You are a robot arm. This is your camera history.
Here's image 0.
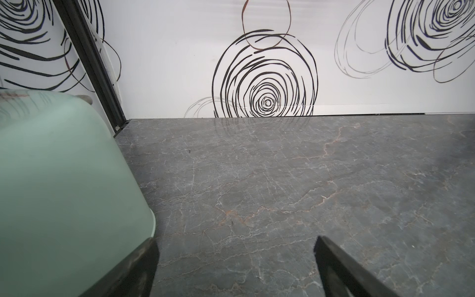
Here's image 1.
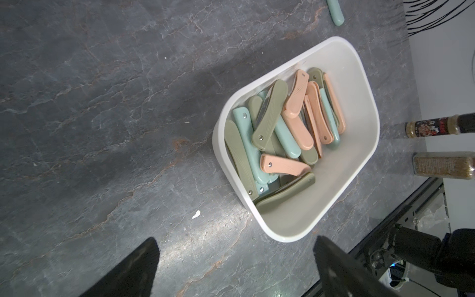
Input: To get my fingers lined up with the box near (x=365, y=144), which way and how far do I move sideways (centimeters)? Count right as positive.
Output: 19.8
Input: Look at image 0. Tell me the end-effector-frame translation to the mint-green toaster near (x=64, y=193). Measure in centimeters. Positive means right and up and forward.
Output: -11.2, 1.5, 2.3
